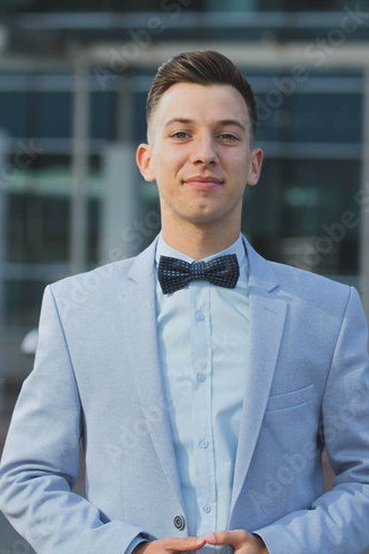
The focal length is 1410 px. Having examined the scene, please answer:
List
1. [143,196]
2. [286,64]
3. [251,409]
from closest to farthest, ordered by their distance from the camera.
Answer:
[251,409] < [286,64] < [143,196]

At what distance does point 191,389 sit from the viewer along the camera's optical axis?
2.43 metres

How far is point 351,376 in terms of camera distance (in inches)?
96.5

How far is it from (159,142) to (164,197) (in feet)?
0.32

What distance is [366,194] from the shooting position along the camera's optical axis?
13.1 meters

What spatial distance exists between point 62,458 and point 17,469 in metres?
0.08

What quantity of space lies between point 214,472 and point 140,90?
15.6 metres

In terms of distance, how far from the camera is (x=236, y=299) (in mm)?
2494

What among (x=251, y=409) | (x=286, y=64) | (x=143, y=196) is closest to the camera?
(x=251, y=409)

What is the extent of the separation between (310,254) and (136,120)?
104 inches

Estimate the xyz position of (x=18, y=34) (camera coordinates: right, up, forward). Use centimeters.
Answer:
(-148, 217, 1263)

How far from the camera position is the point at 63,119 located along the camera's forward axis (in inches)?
696

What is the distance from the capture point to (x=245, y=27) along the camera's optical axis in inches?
674

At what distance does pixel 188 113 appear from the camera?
241cm

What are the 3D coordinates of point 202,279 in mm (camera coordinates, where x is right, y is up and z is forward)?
(31, -4, 2475)

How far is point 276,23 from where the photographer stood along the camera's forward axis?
17012 millimetres

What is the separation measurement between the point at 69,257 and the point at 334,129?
3728 mm

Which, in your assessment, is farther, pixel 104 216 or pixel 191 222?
pixel 104 216

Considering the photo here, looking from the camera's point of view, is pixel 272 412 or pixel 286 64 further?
pixel 286 64

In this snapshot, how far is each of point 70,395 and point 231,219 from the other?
417mm

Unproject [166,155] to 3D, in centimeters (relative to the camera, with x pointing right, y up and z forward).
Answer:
(-3, 21, 240)

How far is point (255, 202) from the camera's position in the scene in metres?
16.7

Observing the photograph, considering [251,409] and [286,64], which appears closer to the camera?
[251,409]
